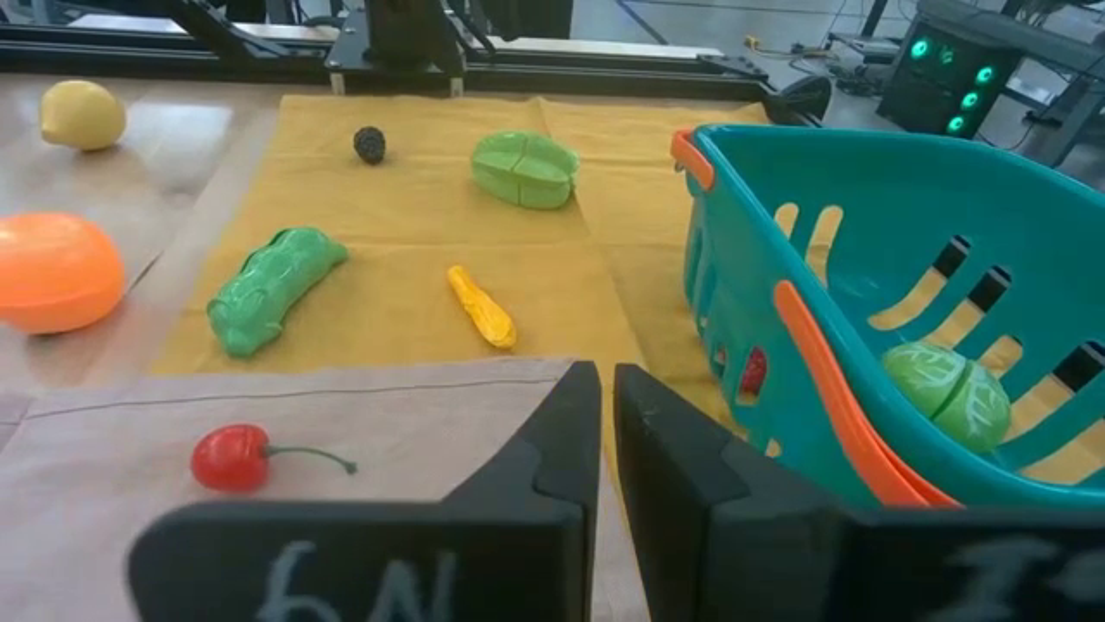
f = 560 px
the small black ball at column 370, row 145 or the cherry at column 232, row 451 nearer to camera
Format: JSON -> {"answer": "cherry"}
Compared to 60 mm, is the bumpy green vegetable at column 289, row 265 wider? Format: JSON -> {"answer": false}
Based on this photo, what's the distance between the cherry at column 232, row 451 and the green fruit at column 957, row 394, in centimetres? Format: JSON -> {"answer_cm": 28.1}
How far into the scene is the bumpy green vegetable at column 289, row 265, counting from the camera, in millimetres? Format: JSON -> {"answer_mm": 276}
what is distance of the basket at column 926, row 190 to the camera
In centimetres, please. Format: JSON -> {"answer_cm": 29.2}
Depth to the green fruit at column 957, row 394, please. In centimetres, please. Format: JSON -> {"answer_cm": 22.6}
